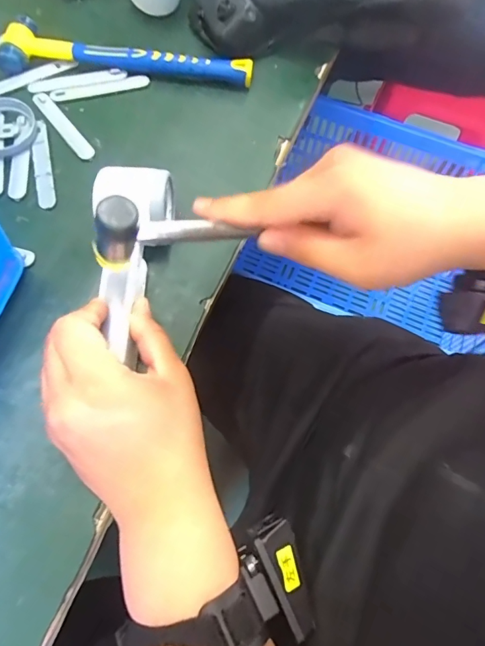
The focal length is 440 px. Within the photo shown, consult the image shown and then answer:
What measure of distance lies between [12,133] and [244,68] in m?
0.226

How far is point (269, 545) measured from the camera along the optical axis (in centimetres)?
27.5

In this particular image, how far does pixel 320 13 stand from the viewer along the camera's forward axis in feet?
1.439

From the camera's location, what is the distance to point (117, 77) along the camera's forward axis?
438mm

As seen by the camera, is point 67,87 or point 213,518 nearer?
point 213,518

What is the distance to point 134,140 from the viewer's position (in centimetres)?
40.9

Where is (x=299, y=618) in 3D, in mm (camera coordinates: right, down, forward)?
(36, 185, 276)

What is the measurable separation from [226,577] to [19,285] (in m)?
0.264

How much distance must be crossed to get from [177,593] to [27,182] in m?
0.341

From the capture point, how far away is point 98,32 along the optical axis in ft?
1.611

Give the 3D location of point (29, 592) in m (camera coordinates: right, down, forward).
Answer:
(-0.133, 0.169, 0.275)

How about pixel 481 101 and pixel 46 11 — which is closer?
pixel 46 11

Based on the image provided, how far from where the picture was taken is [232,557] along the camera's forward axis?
0.860 feet

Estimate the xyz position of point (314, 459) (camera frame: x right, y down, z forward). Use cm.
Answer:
(6.4, 12.2, 39.4)

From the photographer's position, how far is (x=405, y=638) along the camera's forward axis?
0.214m

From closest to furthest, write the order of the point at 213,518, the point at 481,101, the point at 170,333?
the point at 213,518 → the point at 170,333 → the point at 481,101

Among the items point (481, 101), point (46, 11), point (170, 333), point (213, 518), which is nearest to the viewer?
point (213, 518)

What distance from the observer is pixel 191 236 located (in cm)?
27.5

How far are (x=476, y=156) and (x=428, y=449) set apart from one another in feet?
2.632

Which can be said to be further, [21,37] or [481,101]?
[481,101]

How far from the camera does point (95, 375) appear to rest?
0.242 m

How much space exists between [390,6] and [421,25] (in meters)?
0.052
